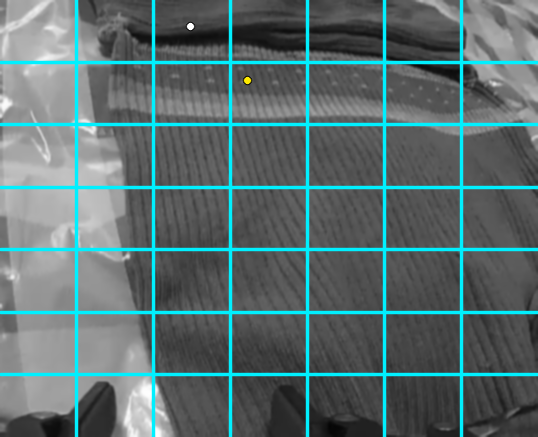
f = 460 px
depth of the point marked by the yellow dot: 0.289m.
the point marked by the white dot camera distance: 0.289m.
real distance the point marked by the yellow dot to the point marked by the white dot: 0.055m.
